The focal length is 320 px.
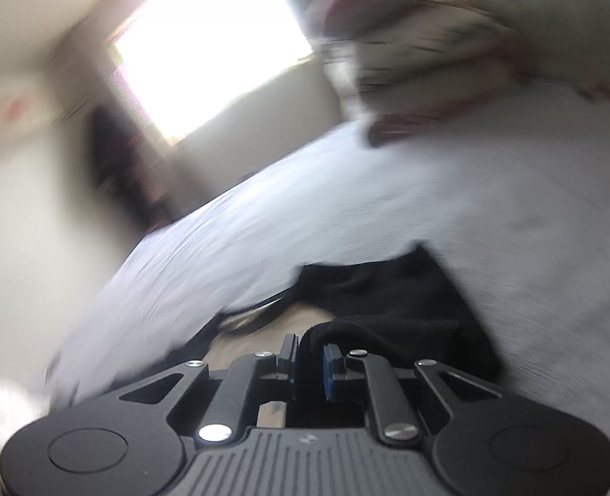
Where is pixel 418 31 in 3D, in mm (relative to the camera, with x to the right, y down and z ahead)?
(262, -510, 574)

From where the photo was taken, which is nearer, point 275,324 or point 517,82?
point 275,324

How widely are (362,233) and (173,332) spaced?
355 millimetres

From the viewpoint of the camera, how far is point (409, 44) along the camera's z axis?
0.588 meters

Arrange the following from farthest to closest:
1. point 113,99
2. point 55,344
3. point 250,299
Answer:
point 113,99
point 55,344
point 250,299

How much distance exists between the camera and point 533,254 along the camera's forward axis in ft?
0.734

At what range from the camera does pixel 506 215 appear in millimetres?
286

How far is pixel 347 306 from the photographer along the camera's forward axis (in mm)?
307

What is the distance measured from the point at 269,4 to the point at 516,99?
2.322m

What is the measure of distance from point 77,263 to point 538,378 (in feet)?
8.109

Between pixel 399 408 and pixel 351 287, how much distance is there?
26.4 centimetres

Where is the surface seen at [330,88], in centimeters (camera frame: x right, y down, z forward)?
(18.2, -119.2, 212.6)

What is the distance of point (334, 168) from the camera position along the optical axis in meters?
0.800

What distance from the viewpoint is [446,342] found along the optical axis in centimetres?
15.4

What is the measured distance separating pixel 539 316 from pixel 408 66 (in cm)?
66.6

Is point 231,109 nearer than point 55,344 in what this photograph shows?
No

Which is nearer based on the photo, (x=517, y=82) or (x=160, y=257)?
(x=517, y=82)

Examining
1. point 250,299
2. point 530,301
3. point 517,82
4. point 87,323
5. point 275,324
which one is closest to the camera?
point 530,301

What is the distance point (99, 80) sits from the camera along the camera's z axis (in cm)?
201.9

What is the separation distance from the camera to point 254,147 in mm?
2472

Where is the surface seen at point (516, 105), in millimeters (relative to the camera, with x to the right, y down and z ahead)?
(448, -312, 509)

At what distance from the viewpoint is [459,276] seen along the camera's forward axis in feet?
0.852

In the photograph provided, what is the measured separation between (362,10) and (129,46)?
264.4 centimetres
